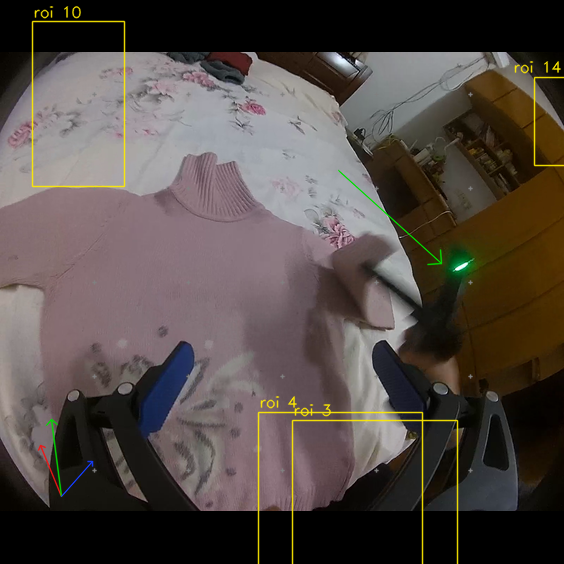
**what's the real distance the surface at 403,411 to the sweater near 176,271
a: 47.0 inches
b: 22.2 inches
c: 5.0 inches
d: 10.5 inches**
d

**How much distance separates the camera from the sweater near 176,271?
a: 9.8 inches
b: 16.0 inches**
a

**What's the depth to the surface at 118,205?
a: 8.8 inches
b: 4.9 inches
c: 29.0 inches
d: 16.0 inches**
a

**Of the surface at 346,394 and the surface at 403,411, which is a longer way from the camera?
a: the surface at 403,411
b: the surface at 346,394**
b

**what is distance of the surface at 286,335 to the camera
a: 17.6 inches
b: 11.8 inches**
b

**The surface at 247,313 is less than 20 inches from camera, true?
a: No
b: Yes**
b

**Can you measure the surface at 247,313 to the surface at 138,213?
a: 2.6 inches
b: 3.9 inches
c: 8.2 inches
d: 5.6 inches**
c

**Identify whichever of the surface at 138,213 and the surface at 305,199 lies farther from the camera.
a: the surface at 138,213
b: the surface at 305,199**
b

